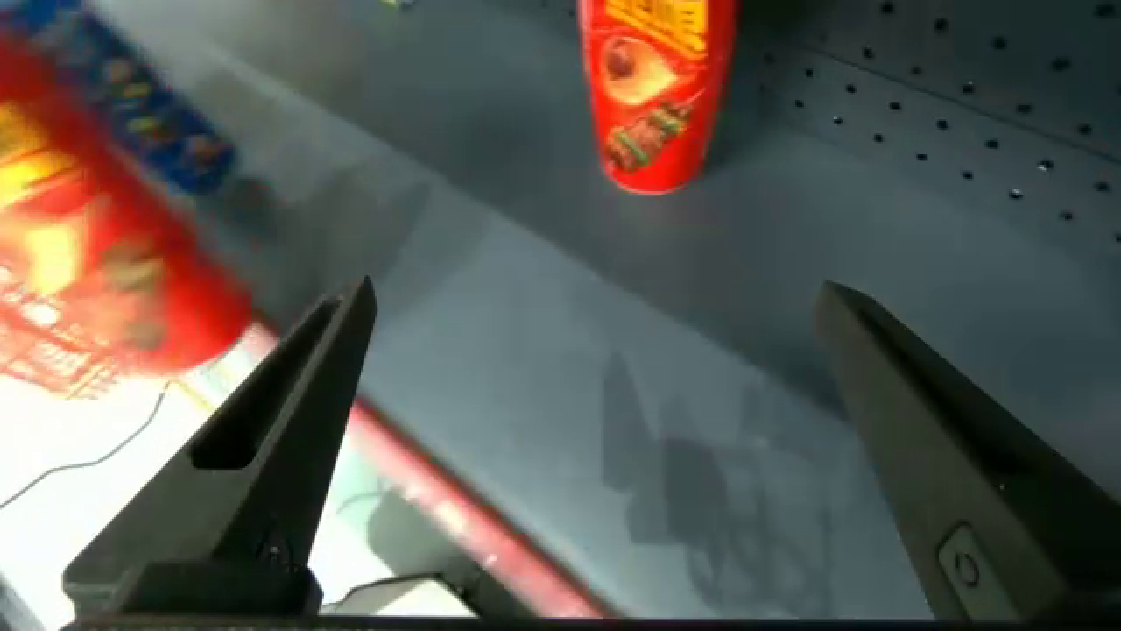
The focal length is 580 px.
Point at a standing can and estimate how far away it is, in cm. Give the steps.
Pixel: (657, 88)
Endpoints: (591, 97), (722, 97)
Span in pixels = 722 − 591 = 131 px
Real span ≈ 6.7 cm
Distance = focal length × real span / span in pixels = 580 × 6.7 / 131 = 29.7 cm
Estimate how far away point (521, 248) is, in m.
0.360
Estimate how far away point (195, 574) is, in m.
0.061
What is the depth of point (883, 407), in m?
0.098
